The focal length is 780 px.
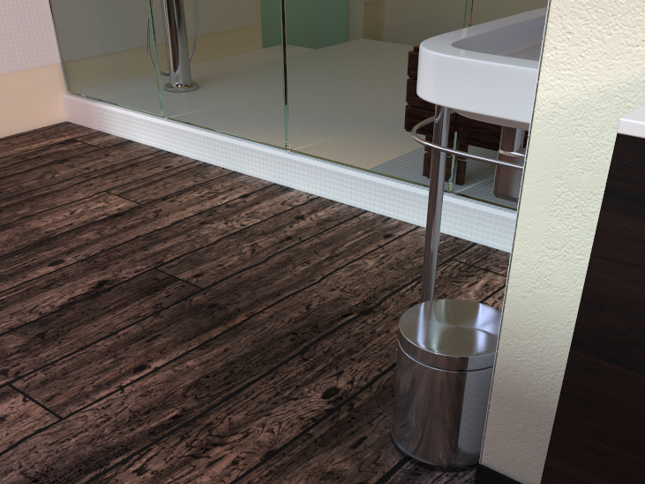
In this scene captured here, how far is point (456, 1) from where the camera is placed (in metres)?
2.23

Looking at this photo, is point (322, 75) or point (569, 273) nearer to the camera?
point (569, 273)

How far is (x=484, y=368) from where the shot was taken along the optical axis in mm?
1377

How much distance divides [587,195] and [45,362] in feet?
4.39

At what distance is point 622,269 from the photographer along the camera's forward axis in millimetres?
638

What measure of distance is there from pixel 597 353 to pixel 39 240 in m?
2.13

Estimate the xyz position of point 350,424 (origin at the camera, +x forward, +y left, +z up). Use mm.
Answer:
(1632, -60, -386)

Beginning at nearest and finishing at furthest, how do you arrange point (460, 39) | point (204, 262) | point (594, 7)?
point (594, 7), point (460, 39), point (204, 262)

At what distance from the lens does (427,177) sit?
98.9 inches

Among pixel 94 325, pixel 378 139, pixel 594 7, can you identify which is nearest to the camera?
pixel 594 7

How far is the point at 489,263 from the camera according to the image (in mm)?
2316

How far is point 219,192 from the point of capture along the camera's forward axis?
112 inches

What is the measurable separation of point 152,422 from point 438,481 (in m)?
0.61

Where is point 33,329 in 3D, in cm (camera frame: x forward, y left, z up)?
(199, 74, -22)

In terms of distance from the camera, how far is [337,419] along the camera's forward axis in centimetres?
165

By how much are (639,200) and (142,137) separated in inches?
117

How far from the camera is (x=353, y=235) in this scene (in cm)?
251

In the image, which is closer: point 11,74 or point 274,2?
point 274,2

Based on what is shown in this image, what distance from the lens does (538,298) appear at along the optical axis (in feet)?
3.78

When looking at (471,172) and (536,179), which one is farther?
(471,172)

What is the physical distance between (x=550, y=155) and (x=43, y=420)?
46.7 inches

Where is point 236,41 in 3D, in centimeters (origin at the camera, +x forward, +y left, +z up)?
(284, 31, 71)

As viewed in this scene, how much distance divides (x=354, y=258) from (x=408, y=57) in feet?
2.04
